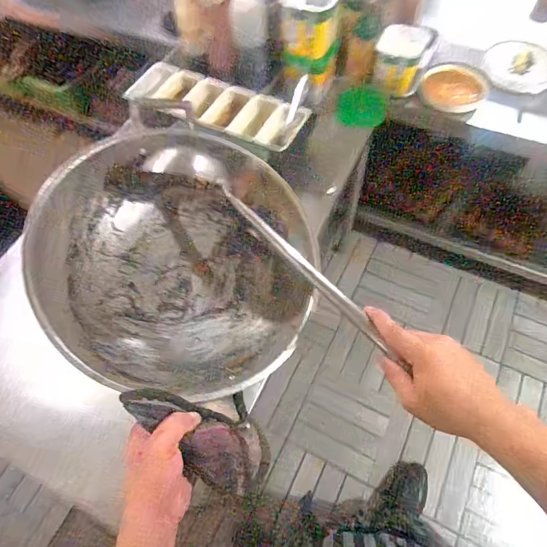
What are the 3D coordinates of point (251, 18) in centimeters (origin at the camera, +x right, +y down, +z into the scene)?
(-5.2, -59.1, 89.2)

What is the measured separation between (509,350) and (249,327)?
53.38 inches

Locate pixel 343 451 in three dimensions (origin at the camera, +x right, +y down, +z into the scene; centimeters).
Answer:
(25.4, 64.9, 140.5)

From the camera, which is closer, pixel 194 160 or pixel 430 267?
pixel 194 160

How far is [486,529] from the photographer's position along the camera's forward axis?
48.15 inches

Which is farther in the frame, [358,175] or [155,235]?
[358,175]

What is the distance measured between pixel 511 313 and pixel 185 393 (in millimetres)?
1434

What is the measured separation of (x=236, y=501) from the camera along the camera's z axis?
1.247ft

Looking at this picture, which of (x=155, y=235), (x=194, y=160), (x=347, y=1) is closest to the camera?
(x=194, y=160)

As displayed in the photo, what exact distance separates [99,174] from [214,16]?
0.629 metres

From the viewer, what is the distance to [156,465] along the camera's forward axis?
0.368 metres

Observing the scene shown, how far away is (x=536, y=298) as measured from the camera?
1.418 m

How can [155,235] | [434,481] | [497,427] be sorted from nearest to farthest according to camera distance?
[497,427] < [155,235] < [434,481]

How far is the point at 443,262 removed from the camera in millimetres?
1496

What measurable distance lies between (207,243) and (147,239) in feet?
0.285

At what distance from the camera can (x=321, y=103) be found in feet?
3.387

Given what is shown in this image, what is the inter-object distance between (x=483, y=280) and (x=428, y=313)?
23.9 centimetres

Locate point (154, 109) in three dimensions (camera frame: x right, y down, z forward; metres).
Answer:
(-0.165, -0.227, 0.533)

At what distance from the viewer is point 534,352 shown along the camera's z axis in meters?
1.442

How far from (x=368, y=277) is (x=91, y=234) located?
128.4 cm

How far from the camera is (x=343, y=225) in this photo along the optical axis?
1.569m

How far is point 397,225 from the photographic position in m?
1.512

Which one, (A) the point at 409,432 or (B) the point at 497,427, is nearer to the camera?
(B) the point at 497,427
